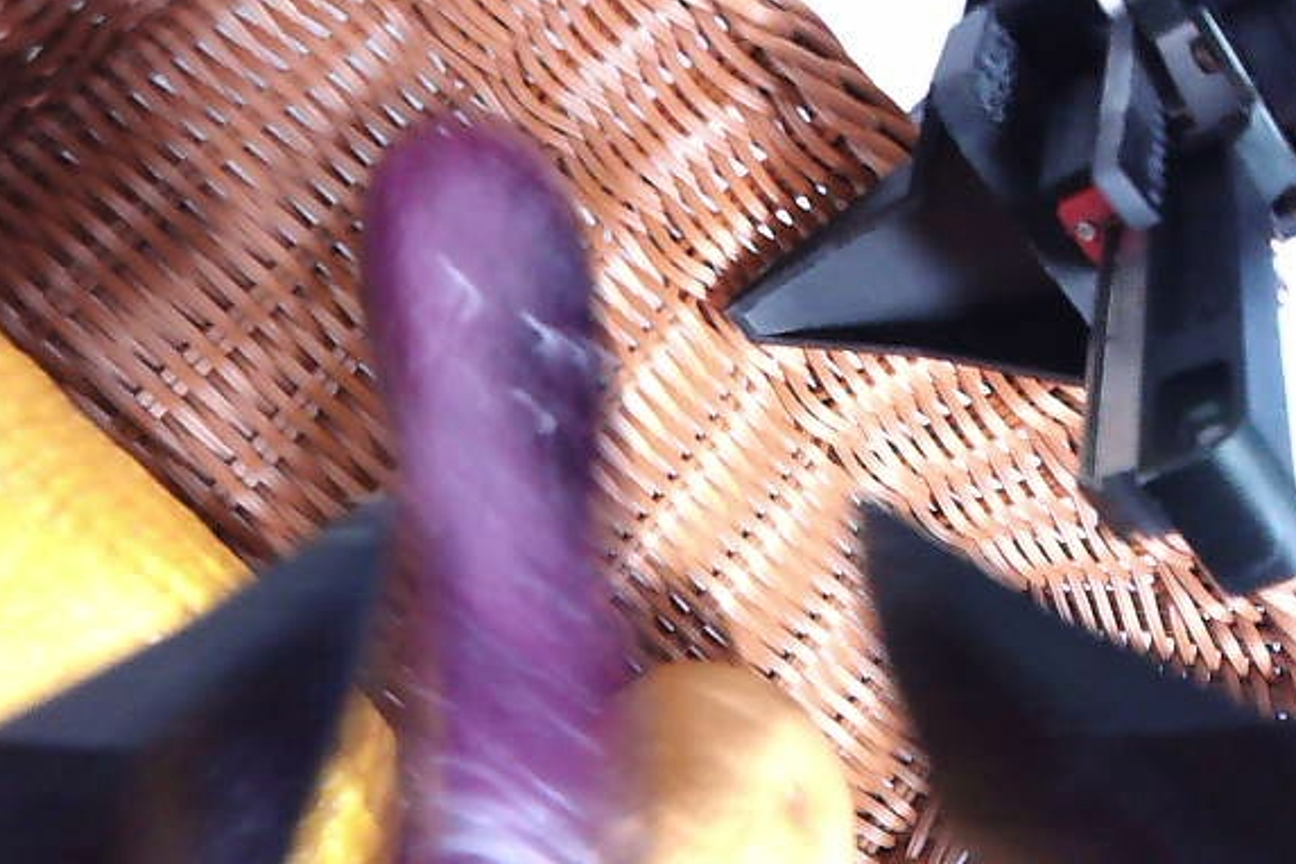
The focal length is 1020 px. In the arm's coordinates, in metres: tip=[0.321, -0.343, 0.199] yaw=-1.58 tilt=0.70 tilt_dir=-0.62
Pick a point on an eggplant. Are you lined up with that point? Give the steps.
Eggplant: at (485, 455)
Going straight down, the gripper lands at: (617, 530)
Gap right in the image ≈ -0.018 m
Gap up in the image ≈ 0.010 m
Image right, in the arm's axes = (cos(yaw), sin(yaw)) = (cos(-1.58), sin(-1.58)) = (-0.009, -1.000)
Image up, in the arm's axes = (-sin(yaw), cos(yaw)) = (1.000, -0.009)
Move = gap right * image right + gap up * image up = -0.018 * (-0.009, -1.000) + 0.010 * (1.000, -0.009) = (0.010, 0.018) m
New position = tip + move = (0.321, -0.343) + (0.010, 0.018) = (0.331, -0.325) m
Distance to move = sqrt(0.010^2 + 0.018^2) = 0.021 m
Lined up (within 0.02 m)? 0.021 >= 0.02, so no
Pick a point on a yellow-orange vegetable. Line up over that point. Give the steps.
Yellow-orange vegetable: at (16, 525)
Going straight down, the gripper lands at: (617, 530)
Gap right in the image ≈ -0.073 m
Gap up in the image ≈ 0.002 m
Image right, in the arm's axes = (cos(yaw), sin(yaw)) = (cos(-1.58), sin(-1.58)) = (-0.009, -1.000)
Image up, in the arm's axes = (-sin(yaw), cos(yaw)) = (1.000, -0.009)
Move = gap right * image right + gap up * image up = -0.073 * (-0.009, -1.000) + 0.002 * (1.000, -0.009) = (0.003, 0.073) m
New position = tip + move = (0.321, -0.343) + (0.003, 0.073) = (0.324, -0.270) m
Distance to move = sqrt(0.003^2 + 0.073^2) = 0.073 m
Lined up already (within 0.02 m)? 0.073 >= 0.02, so no
